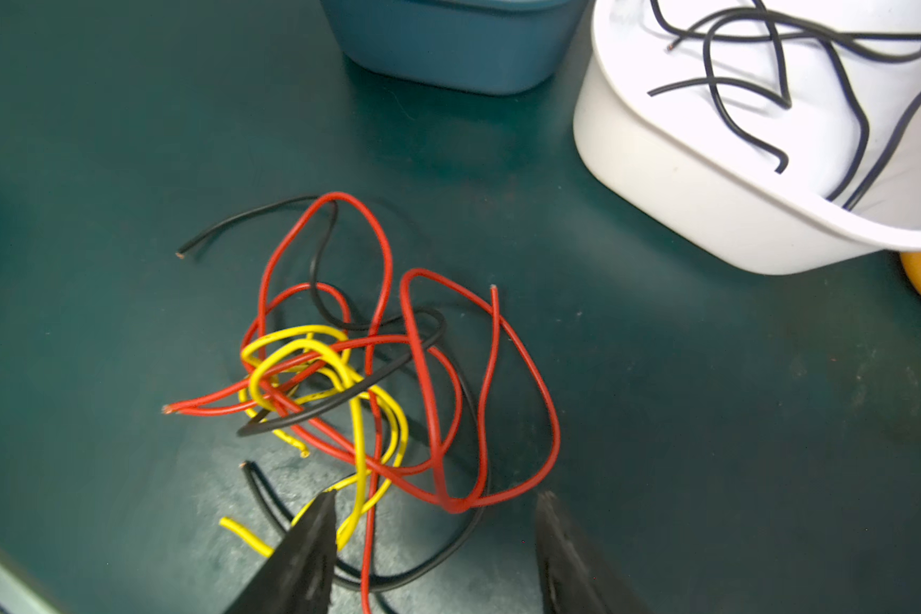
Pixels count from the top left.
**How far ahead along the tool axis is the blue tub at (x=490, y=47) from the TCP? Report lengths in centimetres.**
14.7 centimetres

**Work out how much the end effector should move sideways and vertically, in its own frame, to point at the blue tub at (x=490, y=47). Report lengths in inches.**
1.1 inches to the right and 4.5 inches up

